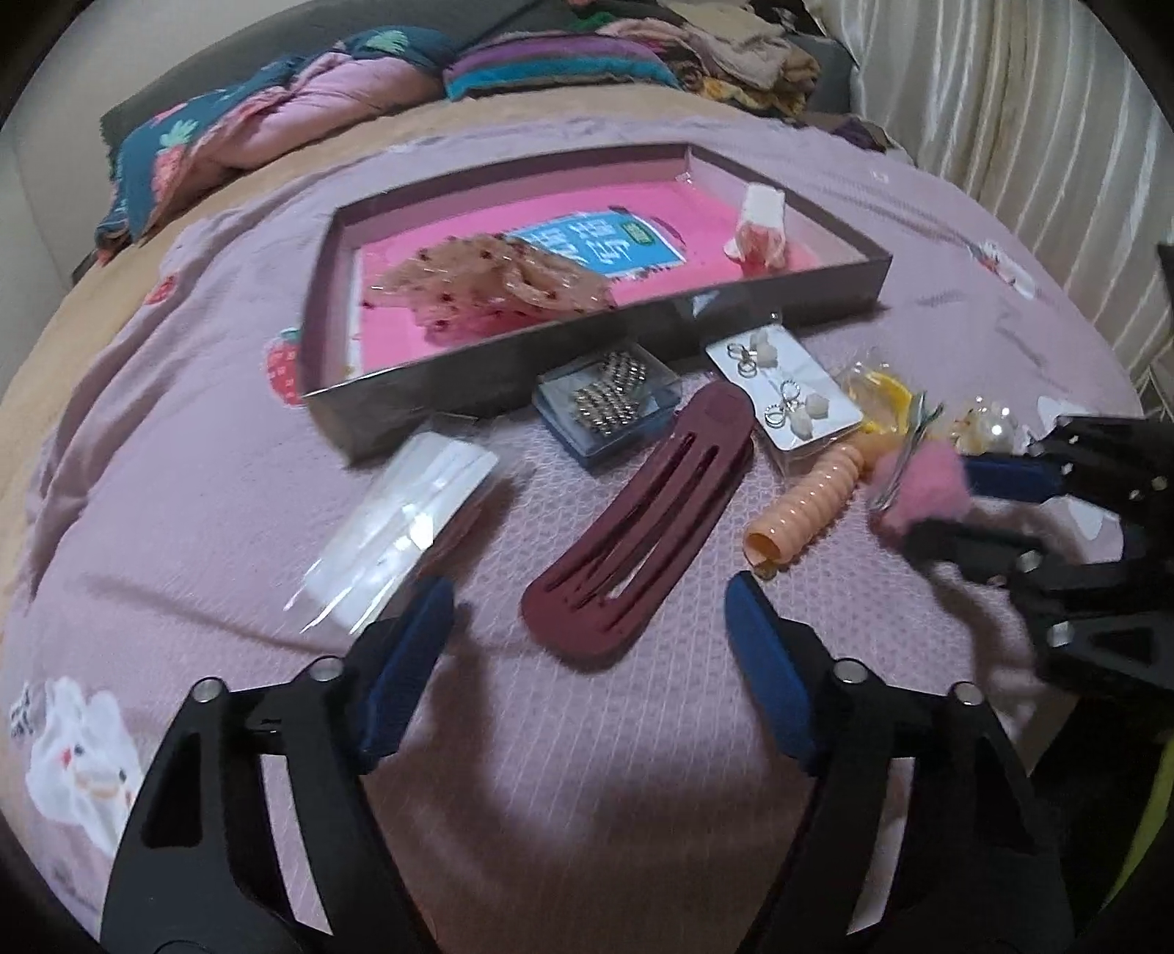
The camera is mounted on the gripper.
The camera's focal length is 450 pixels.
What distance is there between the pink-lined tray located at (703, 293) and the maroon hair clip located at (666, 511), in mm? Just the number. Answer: 88
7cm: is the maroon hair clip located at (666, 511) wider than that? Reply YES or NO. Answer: NO
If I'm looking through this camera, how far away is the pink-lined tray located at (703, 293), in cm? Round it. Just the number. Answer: 16
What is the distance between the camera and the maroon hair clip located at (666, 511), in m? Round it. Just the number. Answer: 0.14
